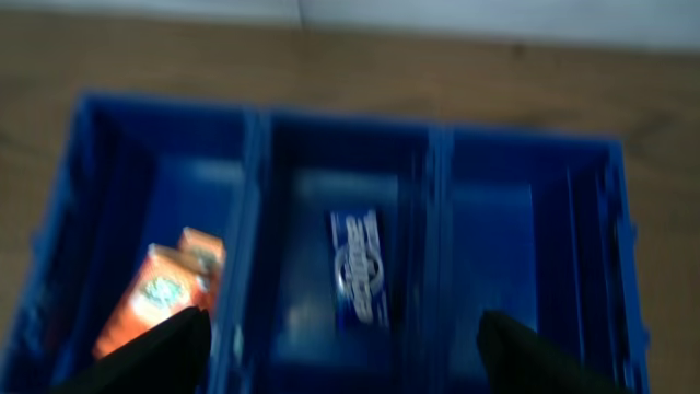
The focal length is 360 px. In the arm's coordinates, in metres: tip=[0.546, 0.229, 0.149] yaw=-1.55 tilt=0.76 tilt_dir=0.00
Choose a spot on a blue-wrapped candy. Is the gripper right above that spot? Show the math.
Blue-wrapped candy: pixel (359, 268)
Where the gripper would land: (345, 302)
Gap right in the picture ≈ 0.008 m
Gap up in the picture ≈ 0.021 m
Picture right, in the arm's axes = (cos(yaw), sin(yaw)) = (cos(-1.55), sin(-1.55)) = (0.021, -1.000)
Picture up, in the arm's axes = (-sin(yaw), cos(yaw)) = (1.000, 0.021)
Move = gap right · picture right + gap up · picture up = 0.008 · (0.021, -1.000) + 0.021 · (1.000, 0.021) = (0.021, -0.008) m
New position = tip + move = (0.546, 0.229) + (0.021, -0.008) = (0.567, 0.221) m
Distance to move = √(0.021² + (-0.008)²) = 0.022 m
Lined up (within 0.02 m)? 0.022 ≥ 0.02, so no
